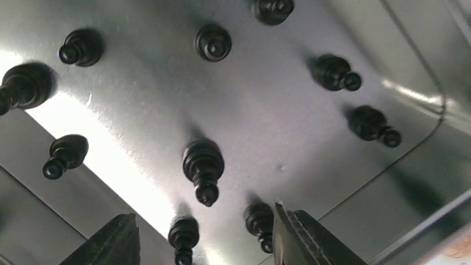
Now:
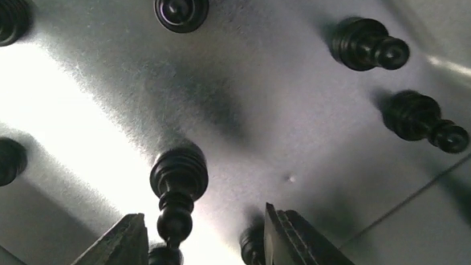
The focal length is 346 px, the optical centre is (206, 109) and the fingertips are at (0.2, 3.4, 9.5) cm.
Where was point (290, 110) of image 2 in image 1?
[283, 117]
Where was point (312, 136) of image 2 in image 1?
[298, 136]
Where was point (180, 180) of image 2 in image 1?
[206, 164]
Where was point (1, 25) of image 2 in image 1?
[89, 52]
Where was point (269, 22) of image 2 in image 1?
[271, 56]
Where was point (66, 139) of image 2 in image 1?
[121, 134]
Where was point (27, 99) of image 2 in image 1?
[96, 105]
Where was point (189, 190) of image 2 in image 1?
[215, 170]
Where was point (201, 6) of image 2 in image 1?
[229, 46]
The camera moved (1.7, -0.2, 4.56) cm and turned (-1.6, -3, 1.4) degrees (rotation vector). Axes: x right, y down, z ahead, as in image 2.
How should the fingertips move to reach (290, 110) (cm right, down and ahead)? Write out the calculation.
In image 1: (283, 117)
Lens distortion: small
With the camera's turn undone = (283, 117) rotated by (1.6, 3, -1.4) degrees = (302, 105)
Disparity in x = 302 − 290 = 12 px
Pixels from centre = 302 − 206 = 96 px
Depth = (focal length × move right − pixels from centre × move ahead) ÷ disparity = (346 × 1.7 − 96 × 4.56) ÷ 12 = (588.2 − 437.76) ÷ 12 = 150.44 ÷ 12 = 12.5 cm
Right of the camera = (x − centre x) × depth ÷ focal length = (290 − 206) × 12.5 ÷ 346 = 3.0 cm
Down from the camera = (y − centre y) × depth ÷ focal length = (110 − 109) × 12.5 ÷ 346 = 0.0 cm
Offset = (right, down, depth) − fingertips = (3.0, 0.0, 12.5) − (0.2, 3.4, 9.5) = (2.8, -3.4, 3.0) cm
Would the fingertips close on that exact spot? no
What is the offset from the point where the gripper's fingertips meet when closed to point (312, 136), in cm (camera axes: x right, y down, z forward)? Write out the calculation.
In image 1: (298, 136)
Lens distortion: small
With the camera's turn undone = (298, 136) rotated by (1.6, 3, -1.4) degrees = (318, 124)
Disparity in y = 124 − 136 = -12 px
Pixels from centre = 124 − 109 = 15 px
Depth = (focal length × move down − pixels from centre × move ahead) ÷ disparity = (346 × (-0.2) − 15 × 4.56) ÷ (-12) = (-69.2 − 68.4) ÷ (-12) = -137.6 ÷ (-12) = 11.5 cm
Right of the camera = (x − centre x) × depth ÷ focal length = (312 − 206) × 11.5 ÷ 346 = 3.5 cm
Down from the camera = (y − centre y) × depth ÷ focal length = (136 − 109) × 11.5 ÷ 346 = 0.9 cm
Offset = (right, down, depth) − fingertips = (3.5, 0.9, 11.5) − (0.2, 3.4, 9.5) = (3.3, -2.5, 2.0) cm
Would the fingertips close on that exact spot? no
